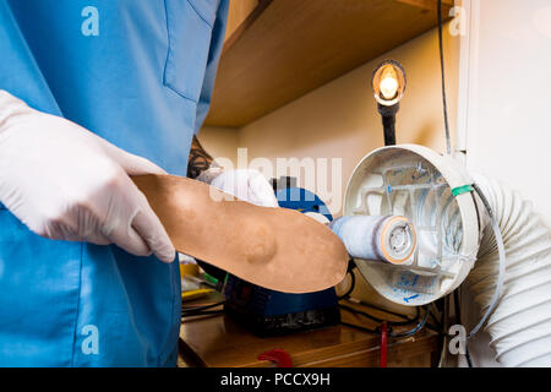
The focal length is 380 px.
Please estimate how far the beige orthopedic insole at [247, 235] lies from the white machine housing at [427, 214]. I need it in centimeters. 27 cm
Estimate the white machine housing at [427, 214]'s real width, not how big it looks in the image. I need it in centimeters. 21 cm
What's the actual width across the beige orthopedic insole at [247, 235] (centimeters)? 8 cm
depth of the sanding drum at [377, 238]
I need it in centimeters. 43 cm
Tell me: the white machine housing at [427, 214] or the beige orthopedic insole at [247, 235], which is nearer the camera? the beige orthopedic insole
